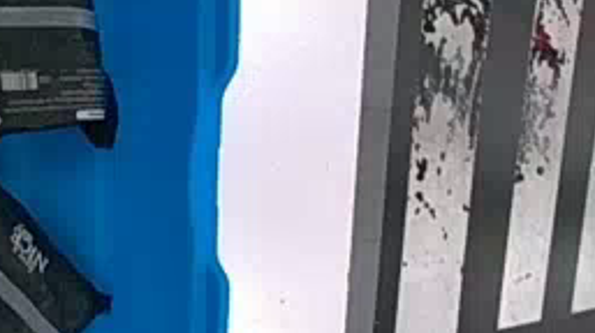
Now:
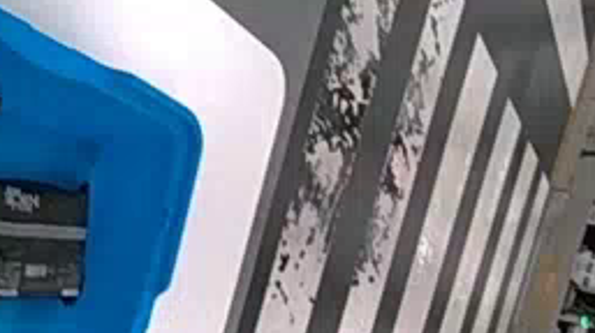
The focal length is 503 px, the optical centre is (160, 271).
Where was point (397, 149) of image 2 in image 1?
[547, 1]
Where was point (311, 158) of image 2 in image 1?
[432, 38]
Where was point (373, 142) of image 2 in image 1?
[512, 1]
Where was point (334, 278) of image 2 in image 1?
[489, 177]
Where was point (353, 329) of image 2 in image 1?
[526, 234]
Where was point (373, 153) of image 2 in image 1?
[515, 15]
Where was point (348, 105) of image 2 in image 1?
out of view
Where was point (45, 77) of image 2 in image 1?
out of view
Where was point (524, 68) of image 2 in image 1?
out of view
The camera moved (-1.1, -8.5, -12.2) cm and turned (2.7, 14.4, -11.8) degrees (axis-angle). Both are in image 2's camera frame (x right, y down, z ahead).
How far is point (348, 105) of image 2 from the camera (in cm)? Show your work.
In image 1: out of view, so can't triangulate
Depth by eye ≈ 205.6 cm
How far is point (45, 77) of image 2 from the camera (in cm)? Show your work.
In image 1: out of view, so can't triangulate
Depth by eye ≈ 27.5 cm
